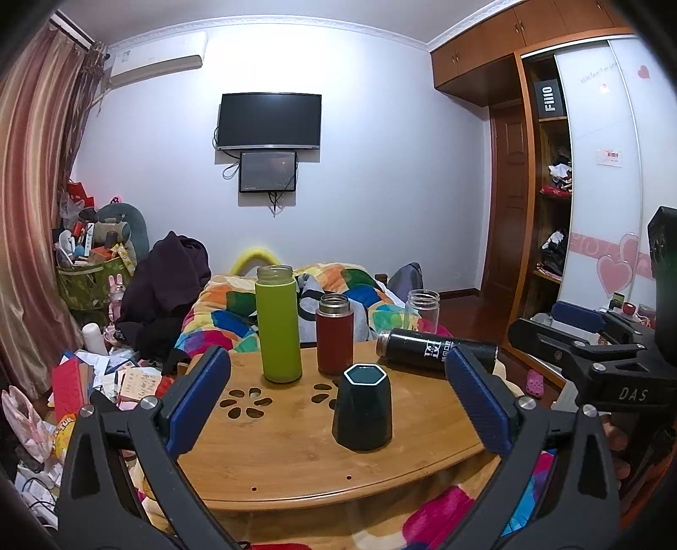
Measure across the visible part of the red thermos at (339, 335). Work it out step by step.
True span: about 5.9 cm
Endpoints: (316, 335), (353, 335)
Span in the image = 353 - 316 = 37 px
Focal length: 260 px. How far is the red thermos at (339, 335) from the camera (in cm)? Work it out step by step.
Depth = focal length * true span / span in the image = 260 * 5.9 / 37 = 41.5 cm
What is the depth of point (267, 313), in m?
0.361
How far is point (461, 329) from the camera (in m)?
1.881
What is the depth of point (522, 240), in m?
1.923
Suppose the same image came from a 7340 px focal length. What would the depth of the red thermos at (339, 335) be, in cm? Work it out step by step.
Depth = focal length * true span / span in the image = 7340 * 5.9 / 37 = 1170.4 cm
